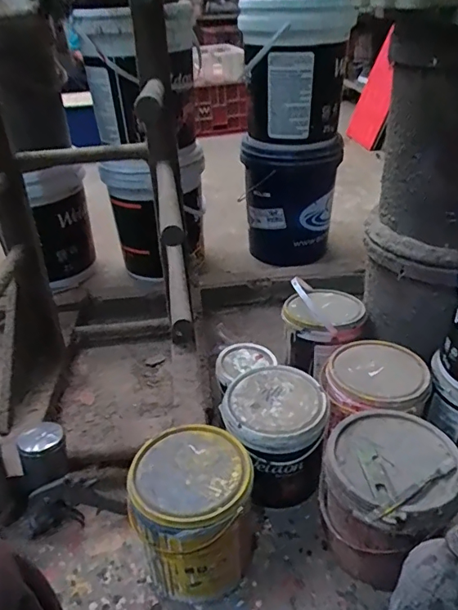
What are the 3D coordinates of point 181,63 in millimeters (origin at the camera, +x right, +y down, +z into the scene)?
(-109, -549, 1091)

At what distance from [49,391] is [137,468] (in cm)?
44.8

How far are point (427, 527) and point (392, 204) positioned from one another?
1.870 feet

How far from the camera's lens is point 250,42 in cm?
127.3

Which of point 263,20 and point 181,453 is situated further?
point 263,20

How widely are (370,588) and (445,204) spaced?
650 mm

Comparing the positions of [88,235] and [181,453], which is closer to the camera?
[181,453]

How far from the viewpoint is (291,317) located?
42.35 inches

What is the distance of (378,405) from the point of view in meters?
0.816

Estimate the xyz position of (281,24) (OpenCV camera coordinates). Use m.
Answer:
(0.137, -0.725, 1.244)

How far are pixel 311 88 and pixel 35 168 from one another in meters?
0.777

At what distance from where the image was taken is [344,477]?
0.677 meters

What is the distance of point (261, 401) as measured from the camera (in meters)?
0.836

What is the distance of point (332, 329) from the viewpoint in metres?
1.004

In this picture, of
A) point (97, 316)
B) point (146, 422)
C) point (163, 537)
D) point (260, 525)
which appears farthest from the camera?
point (97, 316)

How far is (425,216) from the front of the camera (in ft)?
2.870

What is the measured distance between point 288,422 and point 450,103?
0.567 meters

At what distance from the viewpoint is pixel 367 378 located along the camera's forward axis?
0.876 meters

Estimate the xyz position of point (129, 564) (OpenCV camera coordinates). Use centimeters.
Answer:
(-16.5, 43.2, 80.0)

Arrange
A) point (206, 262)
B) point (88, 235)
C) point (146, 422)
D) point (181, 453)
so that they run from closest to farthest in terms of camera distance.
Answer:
point (181, 453), point (146, 422), point (88, 235), point (206, 262)

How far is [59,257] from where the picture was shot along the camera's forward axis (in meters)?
1.540

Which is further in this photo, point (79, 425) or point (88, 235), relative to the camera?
point (88, 235)

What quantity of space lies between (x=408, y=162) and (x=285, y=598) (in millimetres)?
755
